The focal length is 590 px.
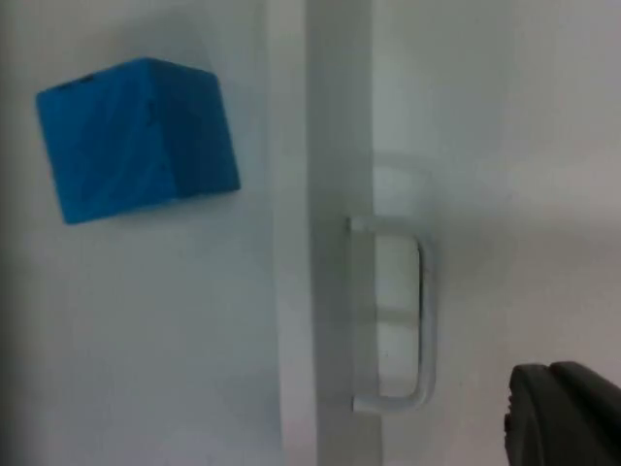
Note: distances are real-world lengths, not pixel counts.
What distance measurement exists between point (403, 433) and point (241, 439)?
0.256 ft

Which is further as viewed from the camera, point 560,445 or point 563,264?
point 563,264

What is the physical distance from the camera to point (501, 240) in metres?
0.21

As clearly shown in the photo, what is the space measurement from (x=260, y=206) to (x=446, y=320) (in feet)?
0.30

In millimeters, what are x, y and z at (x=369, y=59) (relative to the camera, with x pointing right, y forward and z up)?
(21, 227, 70)

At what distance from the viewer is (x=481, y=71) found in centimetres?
21.2

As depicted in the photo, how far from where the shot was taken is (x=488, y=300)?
0.713 feet

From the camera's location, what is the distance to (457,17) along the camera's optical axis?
21.4 centimetres

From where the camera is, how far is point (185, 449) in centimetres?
28.8

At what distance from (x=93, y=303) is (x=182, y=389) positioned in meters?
0.07

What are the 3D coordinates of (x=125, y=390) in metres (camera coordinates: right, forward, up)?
(-0.095, 0.302, -0.074)

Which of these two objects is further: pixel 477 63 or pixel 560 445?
pixel 477 63

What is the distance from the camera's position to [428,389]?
0.760 feet

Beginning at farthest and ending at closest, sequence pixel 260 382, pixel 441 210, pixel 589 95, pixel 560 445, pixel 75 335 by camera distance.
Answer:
pixel 75 335 > pixel 260 382 > pixel 441 210 > pixel 589 95 > pixel 560 445

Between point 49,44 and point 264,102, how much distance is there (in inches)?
4.40

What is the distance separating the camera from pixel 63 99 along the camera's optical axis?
21.6 centimetres

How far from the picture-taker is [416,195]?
8.90 inches
